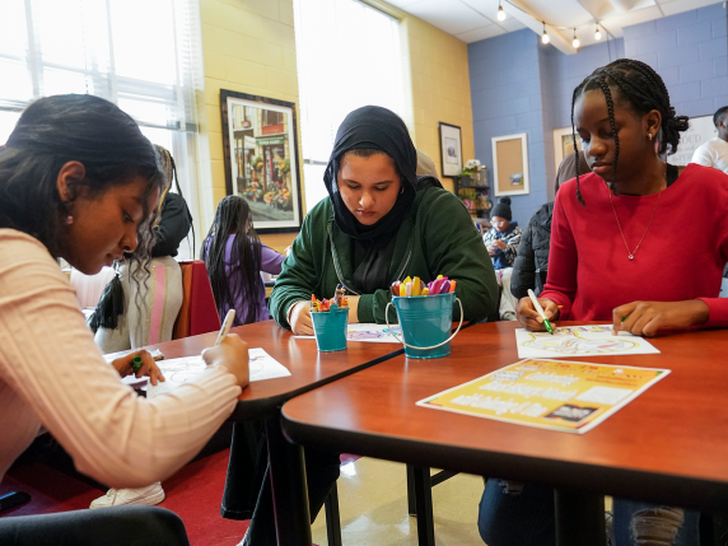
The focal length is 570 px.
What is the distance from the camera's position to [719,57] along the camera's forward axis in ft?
19.5

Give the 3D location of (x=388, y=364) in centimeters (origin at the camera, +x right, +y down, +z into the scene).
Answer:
(4, 16, 100)

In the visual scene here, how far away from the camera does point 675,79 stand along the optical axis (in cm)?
622

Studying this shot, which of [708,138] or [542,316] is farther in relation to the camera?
[708,138]

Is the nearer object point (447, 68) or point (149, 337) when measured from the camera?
point (149, 337)

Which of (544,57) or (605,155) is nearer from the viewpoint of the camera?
(605,155)

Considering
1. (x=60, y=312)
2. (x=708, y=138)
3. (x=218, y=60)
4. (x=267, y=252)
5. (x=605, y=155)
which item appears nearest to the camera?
(x=60, y=312)

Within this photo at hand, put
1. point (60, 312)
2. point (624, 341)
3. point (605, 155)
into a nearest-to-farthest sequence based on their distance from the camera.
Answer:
1. point (60, 312)
2. point (624, 341)
3. point (605, 155)

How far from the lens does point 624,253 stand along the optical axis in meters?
1.35

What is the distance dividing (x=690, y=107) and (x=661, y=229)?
5914 mm

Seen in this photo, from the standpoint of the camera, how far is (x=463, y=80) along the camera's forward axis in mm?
7257

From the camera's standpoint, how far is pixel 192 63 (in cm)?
412

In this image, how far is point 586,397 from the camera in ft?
2.30

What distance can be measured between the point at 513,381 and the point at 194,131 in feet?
12.5

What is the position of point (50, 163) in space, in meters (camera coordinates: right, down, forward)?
(-0.41, -0.14, 0.76)

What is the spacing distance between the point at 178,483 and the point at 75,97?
1.87 meters

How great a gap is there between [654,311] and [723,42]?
20.8 ft

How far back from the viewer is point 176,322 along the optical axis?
7.95 feet

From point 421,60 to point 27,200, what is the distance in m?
6.35

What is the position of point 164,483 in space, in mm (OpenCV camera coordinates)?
(-805, 849, 2330)

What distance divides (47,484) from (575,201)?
2308 mm

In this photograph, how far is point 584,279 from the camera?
1.43m

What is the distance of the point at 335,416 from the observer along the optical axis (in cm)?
72
